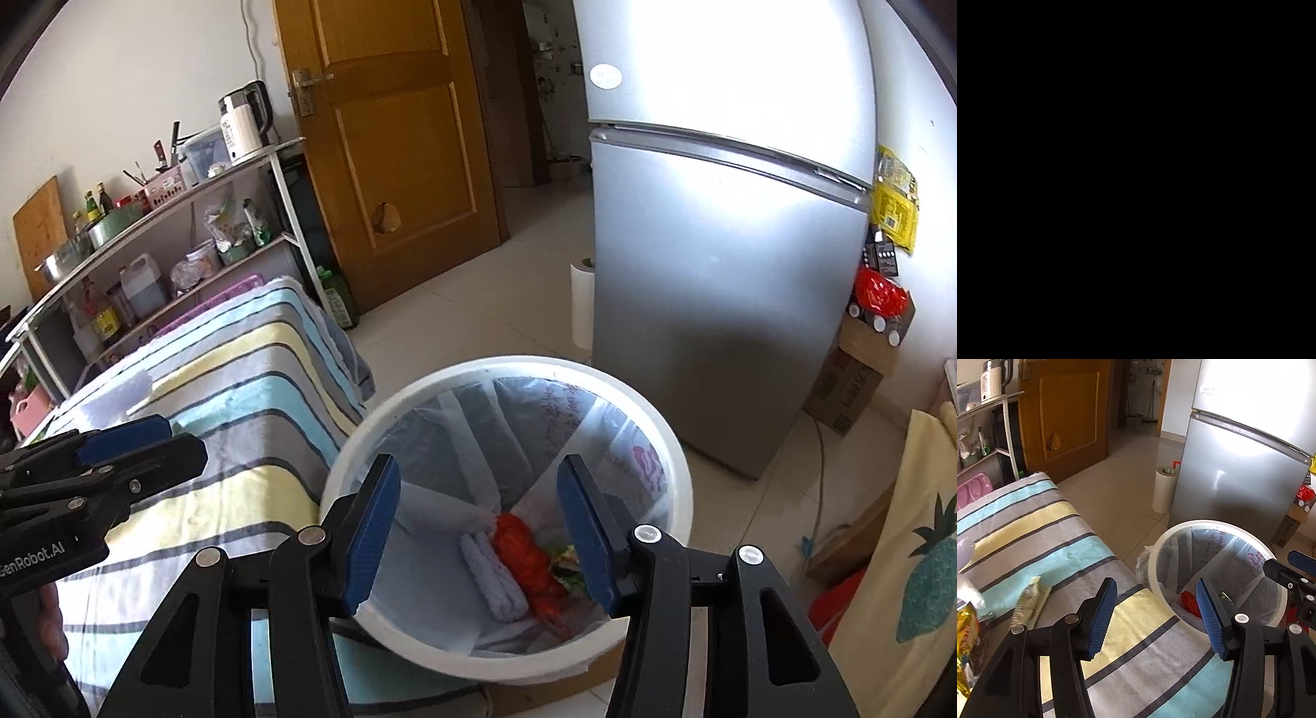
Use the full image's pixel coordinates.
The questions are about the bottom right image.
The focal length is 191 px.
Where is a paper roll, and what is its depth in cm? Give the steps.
Location: (1165, 489)
Endpoints: (1160, 513), (1167, 467)
Apparent size = √((1167 − 1160)² + (513 − 467)²) = 47 px
Real size ≈ 27.2 cm
Distance = focal length × real size ÷ apparent size = 191 × 27.2 ÷ 47 = 110.5 cm
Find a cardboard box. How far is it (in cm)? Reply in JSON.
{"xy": [1293, 519], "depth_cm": 89.3}
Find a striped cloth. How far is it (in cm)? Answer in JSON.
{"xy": [1043, 539], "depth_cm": 22.5}
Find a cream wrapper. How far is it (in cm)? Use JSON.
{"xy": [1030, 603], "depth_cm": 14.7}
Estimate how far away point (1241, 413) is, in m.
0.504
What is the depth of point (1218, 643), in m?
0.069
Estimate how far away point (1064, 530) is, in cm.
24.2
